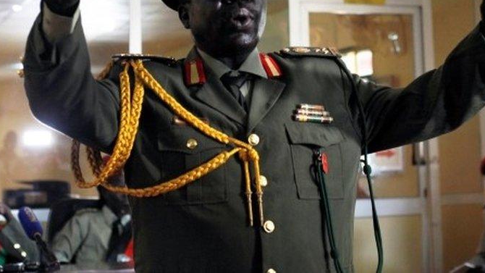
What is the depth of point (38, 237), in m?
4.535
